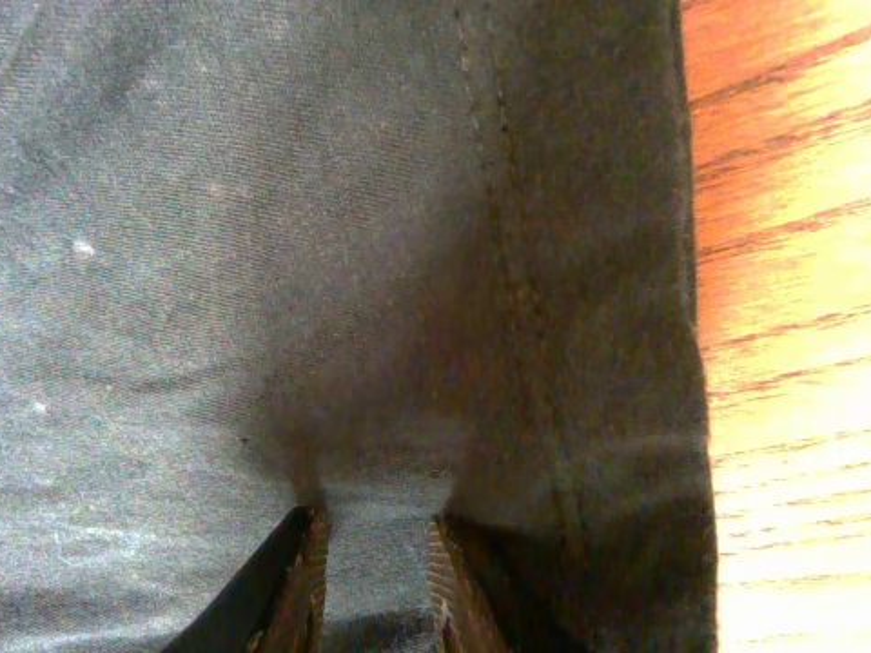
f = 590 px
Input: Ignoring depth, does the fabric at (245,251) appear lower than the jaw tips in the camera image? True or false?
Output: false
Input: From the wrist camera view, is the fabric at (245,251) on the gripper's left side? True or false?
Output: true
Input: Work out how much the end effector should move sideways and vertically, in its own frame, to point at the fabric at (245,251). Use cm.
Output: 1.8 centimeters to the left / 4.7 centimeters up
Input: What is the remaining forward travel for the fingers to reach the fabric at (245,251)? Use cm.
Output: 0.6 centimeters
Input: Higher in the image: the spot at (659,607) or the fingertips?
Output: the fingertips
